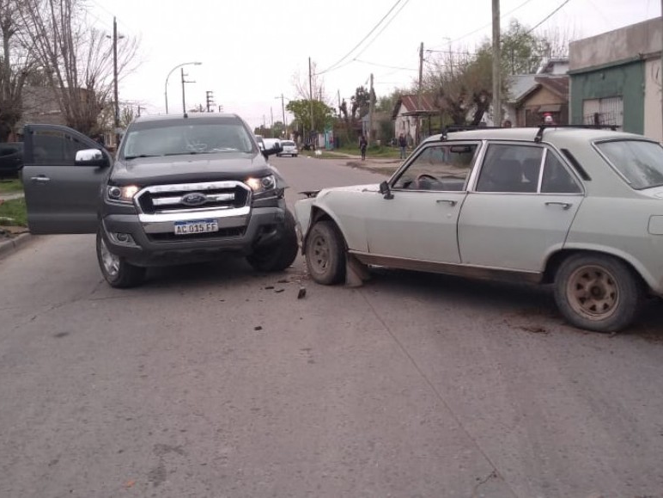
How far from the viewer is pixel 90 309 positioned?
738 cm

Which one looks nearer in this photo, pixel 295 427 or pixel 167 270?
pixel 295 427

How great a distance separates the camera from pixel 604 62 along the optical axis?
24.0m

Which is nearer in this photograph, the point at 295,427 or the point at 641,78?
the point at 295,427

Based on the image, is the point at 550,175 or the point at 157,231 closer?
the point at 550,175

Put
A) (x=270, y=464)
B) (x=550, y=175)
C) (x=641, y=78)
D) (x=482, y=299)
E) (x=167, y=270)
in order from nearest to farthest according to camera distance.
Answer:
(x=270, y=464) < (x=550, y=175) < (x=482, y=299) < (x=167, y=270) < (x=641, y=78)

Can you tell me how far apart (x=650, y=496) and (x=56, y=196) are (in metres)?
7.70

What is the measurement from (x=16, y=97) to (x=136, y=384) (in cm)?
2651

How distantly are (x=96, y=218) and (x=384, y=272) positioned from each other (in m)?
3.65

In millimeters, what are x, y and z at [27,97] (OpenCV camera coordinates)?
(-13444, -6675, 32142)

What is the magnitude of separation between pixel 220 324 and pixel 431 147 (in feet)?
8.60

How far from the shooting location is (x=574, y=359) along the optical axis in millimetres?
5267

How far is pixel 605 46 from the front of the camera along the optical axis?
23890mm

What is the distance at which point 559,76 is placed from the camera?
41.4 meters

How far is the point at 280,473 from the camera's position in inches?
145

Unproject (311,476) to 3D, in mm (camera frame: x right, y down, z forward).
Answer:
(-101, 1140, 3655)

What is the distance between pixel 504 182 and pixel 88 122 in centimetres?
2575

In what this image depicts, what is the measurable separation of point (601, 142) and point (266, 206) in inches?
139

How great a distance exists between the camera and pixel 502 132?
21.6ft

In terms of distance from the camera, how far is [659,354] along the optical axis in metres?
5.33

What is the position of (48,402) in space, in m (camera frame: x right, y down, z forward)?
(-1.86, 1.01, 4.80)

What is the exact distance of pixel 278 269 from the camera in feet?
28.9

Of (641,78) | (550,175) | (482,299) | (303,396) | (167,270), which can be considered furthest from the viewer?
(641,78)
